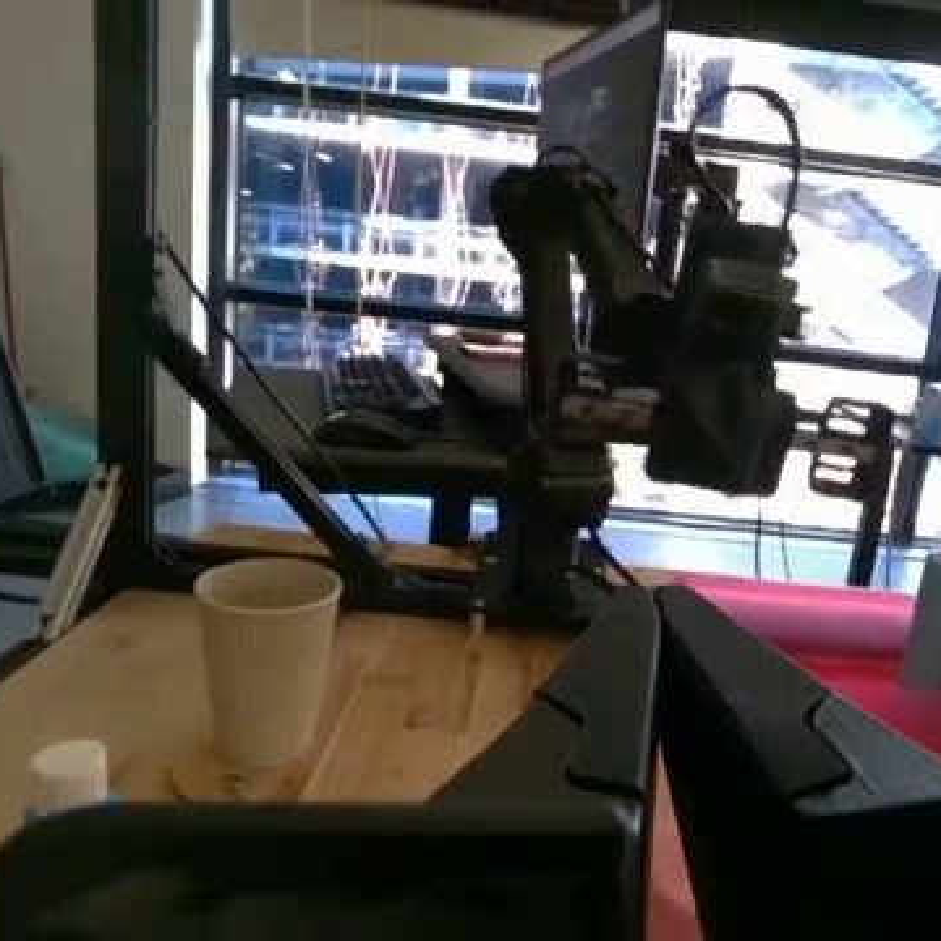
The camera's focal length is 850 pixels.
Q1. Looking at this frame, should the TCP go left to align with the rounded white cap @ [66, 767]?
A1. Yes

Q2. Suppose you drive the end effector forward by 30 centimeters. Would you still come up short of the rounded white cap @ [66, 767]?
A2. No

Q3. in gripper-cam coordinates, is the rounded white cap @ [66, 767] an up move or a down move? Tell me briefly.
A3. Down, in the camera frame.

